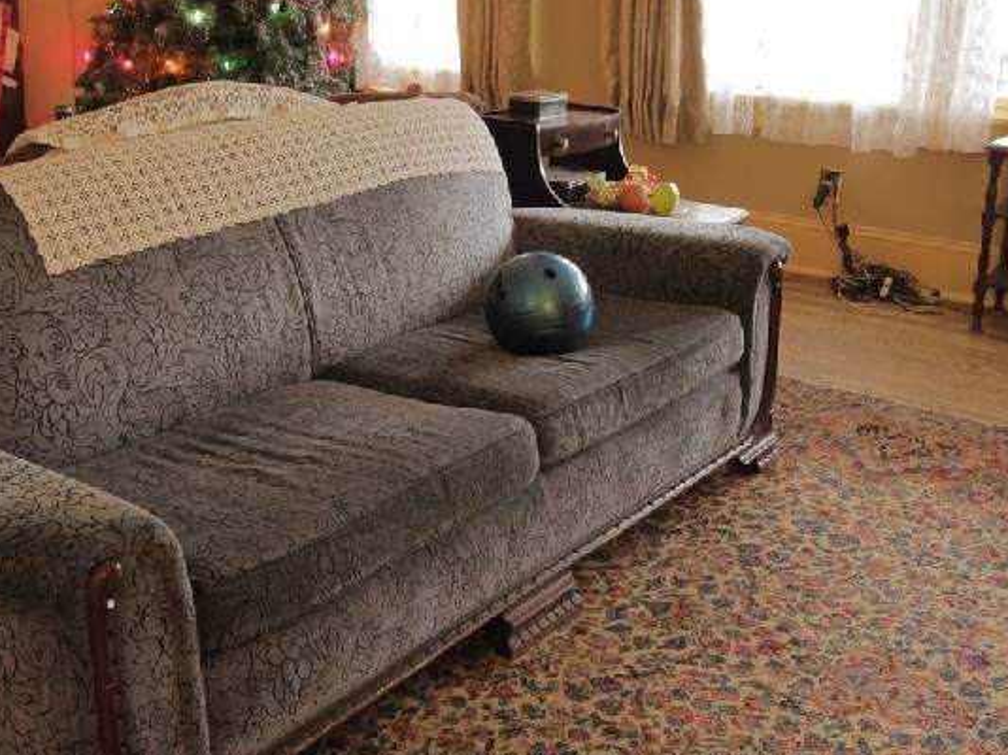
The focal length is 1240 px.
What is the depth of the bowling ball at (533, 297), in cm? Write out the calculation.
Edges: (483, 303), (597, 304)
Actual span ~ 23.9 cm
Span in the image = sqrt((597 - 483)**2 + (304 - 303)**2) = 114 px
Depth = focal length * actual span / span in the image = 1240 * 23.9 / 114 = 260.0 cm
